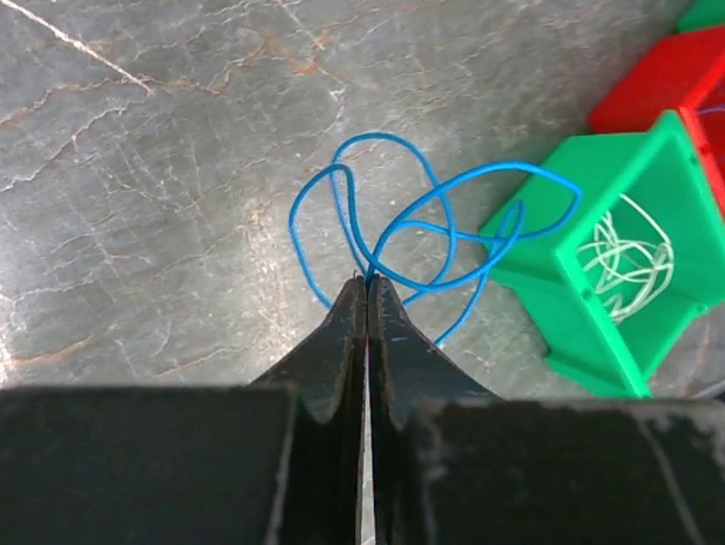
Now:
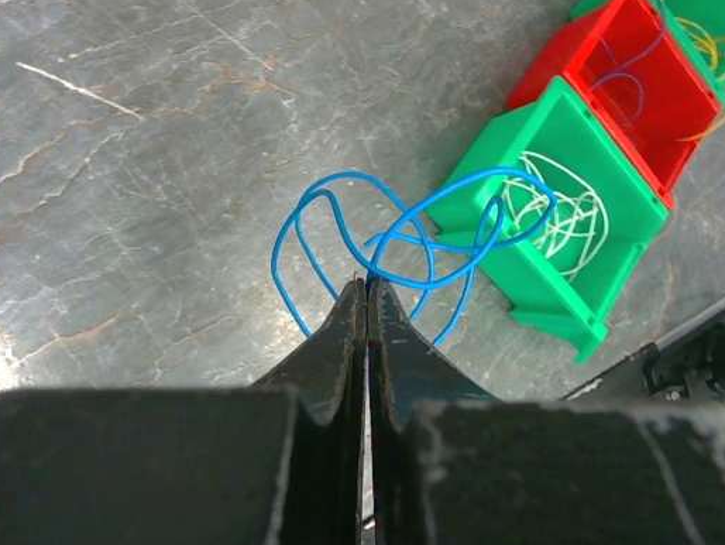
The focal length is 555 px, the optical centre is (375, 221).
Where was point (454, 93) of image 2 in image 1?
[529, 107]
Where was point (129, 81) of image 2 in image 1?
[141, 39]
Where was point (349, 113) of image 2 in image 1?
[405, 116]
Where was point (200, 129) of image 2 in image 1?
[224, 114]
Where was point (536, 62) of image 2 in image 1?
[627, 84]
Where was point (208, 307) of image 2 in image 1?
[201, 335]
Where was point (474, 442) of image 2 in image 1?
on the gripper
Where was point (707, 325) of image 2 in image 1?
out of view
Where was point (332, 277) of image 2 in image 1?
hidden
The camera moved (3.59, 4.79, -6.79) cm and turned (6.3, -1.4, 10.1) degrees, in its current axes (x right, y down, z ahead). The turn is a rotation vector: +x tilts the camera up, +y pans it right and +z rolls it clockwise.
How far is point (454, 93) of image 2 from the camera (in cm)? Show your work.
Same point in image 1: (529, 107)
Lens distortion: small
With the camera's turn undone = (529, 107) rotated by (-6.3, 1.4, -10.1) degrees = (524, 143)
Disparity in x = 524 - 454 = 70 px
Pixels from centre = 524 - 375 = 149 px
Depth = (focal length * move right - pixels from centre * move ahead) / disparity = (555 * 3.59 - 149 * (-6.79)) / 70 = (1992.45 - (-1011.71)) / 70 = 3004.16 / 70 = 42.9 cm
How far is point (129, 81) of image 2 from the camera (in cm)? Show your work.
Same point in image 1: (141, 39)
Lens distortion: small
With the camera's turn undone = (141, 39) rotated by (-6.3, 1.4, -10.1) degrees = (140, 146)
Disparity in y = 146 - 81 = 65 px
Pixels from centre = 146 - 221 = -75 px
Depth = (focal length * move down - pixels from centre * move ahead) / disparity = (555 * 4.79 - (-75) * (-6.79)) / 65 = (2658.45 - 509.25) / 65 = 2149.2 / 65 = 33.1 cm
